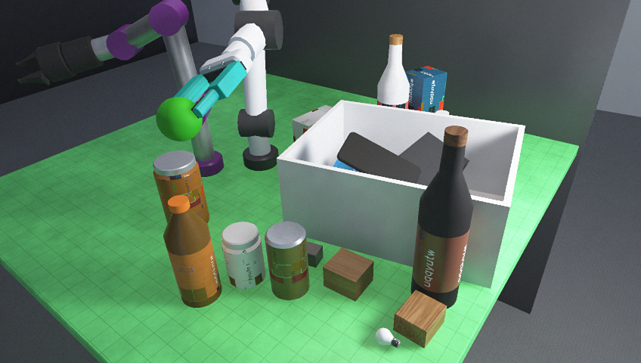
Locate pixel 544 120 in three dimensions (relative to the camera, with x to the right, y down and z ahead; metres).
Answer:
(0.599, -0.163, 1.166)

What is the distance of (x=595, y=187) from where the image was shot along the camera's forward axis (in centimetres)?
210.0

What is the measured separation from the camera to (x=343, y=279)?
28.15 inches

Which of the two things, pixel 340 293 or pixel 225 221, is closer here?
pixel 340 293

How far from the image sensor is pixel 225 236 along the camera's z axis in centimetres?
71.7

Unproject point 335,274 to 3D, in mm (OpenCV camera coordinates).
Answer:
(24, 155, 722)

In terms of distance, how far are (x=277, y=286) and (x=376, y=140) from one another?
1.498 ft

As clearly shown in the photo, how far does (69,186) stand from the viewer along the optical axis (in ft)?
3.506

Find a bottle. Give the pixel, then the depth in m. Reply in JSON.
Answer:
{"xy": [191, 255], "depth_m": 0.667}

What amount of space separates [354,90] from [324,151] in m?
0.602

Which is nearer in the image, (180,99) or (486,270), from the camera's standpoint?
(180,99)

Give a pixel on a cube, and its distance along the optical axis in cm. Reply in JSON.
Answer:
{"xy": [314, 254], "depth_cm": 78.0}

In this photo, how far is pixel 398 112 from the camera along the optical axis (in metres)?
0.964

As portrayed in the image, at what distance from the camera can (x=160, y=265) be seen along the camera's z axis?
2.676 feet

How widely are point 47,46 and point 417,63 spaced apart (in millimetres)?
964

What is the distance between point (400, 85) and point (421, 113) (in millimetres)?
112

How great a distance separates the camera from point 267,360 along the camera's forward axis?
25.06 inches

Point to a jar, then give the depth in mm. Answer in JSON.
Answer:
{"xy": [243, 255], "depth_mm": 710}

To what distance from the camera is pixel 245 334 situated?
26.63 inches

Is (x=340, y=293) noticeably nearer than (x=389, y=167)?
Yes
